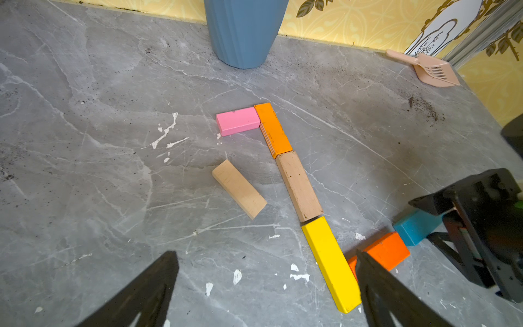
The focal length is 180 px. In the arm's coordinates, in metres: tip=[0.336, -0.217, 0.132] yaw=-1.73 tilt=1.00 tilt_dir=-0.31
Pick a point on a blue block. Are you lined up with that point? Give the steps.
Blue block: pixel (416, 228)
Where the gripper would land if it went straight down: (237, 264)
Gap right in the picture: about 0.240 m
Gap up in the picture: about 0.040 m
Picture right, in the arm's axes = (cos(yaw), sin(yaw)) = (cos(-1.73), sin(-1.73)) = (-0.159, -0.987)
Picture up, in the arm's axes = (-sin(yaw), cos(yaw)) = (0.987, -0.159)
Move = gap right * picture right + gap up * picture up = 0.240 * (-0.159, -0.987) + 0.040 * (0.987, -0.159) = (0.001, -0.243) m
New position = tip + move = (0.336, -0.217) + (0.001, -0.243) = (0.337, -0.460) m
Distance to move = sqrt(0.001^2 + (-0.243)^2) = 0.243 m
Lined up (within 0.02 m)? 0.243 >= 0.02, so no
